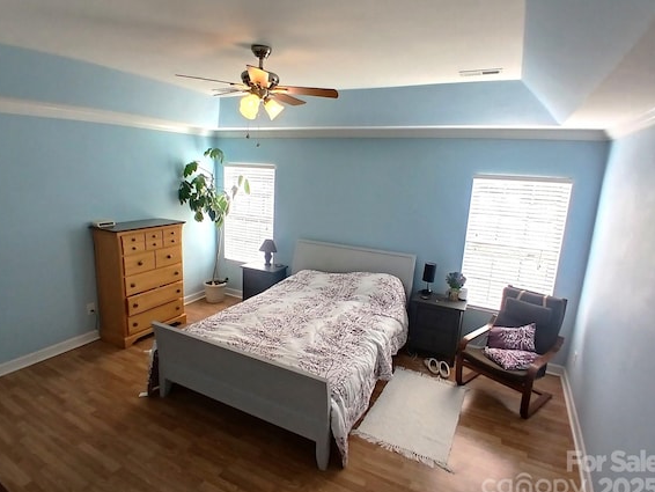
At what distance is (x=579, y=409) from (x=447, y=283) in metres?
1.55

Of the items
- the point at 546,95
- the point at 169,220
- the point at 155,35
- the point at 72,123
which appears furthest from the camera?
the point at 169,220

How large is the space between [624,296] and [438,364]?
5.97ft

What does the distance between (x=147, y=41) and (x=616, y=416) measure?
3.73m

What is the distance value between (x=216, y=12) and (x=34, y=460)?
3.03m

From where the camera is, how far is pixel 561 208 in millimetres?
3403

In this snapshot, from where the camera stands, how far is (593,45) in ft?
4.39

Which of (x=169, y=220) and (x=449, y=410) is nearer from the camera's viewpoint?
(x=449, y=410)

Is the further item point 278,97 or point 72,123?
point 72,123

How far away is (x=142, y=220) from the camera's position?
4.11m

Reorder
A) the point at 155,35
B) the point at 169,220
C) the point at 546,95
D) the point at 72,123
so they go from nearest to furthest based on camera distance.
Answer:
1. the point at 155,35
2. the point at 546,95
3. the point at 72,123
4. the point at 169,220

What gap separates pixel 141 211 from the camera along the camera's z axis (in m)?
4.13

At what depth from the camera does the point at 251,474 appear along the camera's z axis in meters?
2.25

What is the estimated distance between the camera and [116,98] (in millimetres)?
3254

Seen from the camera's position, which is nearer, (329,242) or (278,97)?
(278,97)

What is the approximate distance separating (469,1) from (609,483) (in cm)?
261

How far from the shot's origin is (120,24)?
2.01m

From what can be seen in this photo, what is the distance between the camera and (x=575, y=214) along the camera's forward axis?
334cm

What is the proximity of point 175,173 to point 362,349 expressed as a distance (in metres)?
3.40

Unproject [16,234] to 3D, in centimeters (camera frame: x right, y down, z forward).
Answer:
(-284, -11, 302)

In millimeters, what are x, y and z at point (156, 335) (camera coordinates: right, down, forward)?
(-1394, 725, 2751)

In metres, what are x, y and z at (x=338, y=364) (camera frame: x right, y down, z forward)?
(0.08, 0.87, 2.55)

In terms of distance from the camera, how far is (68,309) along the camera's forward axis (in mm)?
3513
